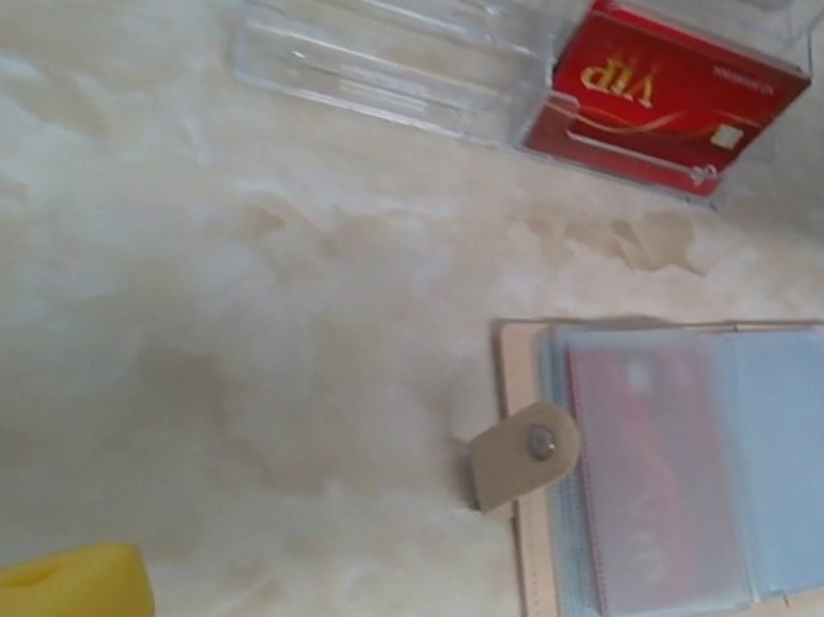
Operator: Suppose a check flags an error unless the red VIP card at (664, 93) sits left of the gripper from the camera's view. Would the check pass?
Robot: No.
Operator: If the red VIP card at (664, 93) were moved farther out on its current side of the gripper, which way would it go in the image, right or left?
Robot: Right.
